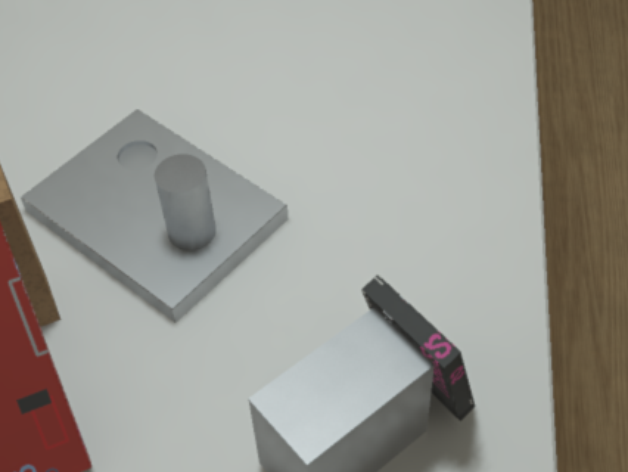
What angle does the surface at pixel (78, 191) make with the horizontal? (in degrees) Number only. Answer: 0
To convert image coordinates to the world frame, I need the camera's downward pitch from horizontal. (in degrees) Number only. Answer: 52
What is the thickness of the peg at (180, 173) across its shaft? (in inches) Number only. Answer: 1.1
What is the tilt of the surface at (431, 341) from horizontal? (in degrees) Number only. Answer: 15
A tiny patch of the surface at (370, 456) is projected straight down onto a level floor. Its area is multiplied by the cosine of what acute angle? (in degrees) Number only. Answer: 90
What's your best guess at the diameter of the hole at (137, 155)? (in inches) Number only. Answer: 1.0
